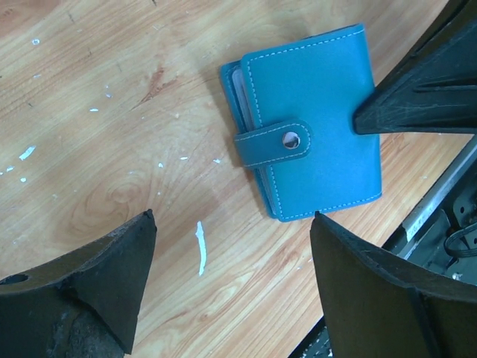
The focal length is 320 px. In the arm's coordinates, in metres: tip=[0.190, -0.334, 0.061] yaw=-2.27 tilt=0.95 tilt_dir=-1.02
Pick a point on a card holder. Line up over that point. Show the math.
Card holder: at (299, 83)
Going straight down, the gripper lands at: (199, 209)
Offset right in the image ~ 0.042 m
Offset up in the image ~ 0.070 m
Image right, in the arm's axes = (cos(yaw), sin(yaw)) = (cos(-2.27), sin(-2.27)) = (-0.644, -0.765)
Image up, in the arm's axes = (-sin(yaw), cos(yaw)) = (0.765, -0.644)
Move = offset right * image right + offset up * image up = 0.042 * (-0.644, -0.765) + 0.070 * (0.765, -0.644) = (0.027, -0.077) m
New position = tip + move = (0.190, -0.334) + (0.027, -0.077) = (0.217, -0.411) m
Length of the move = sqrt(0.027**2 + (-0.077)**2) = 0.082 m
Already lined up (within 0.02 m)? 0.082 >= 0.02, so no
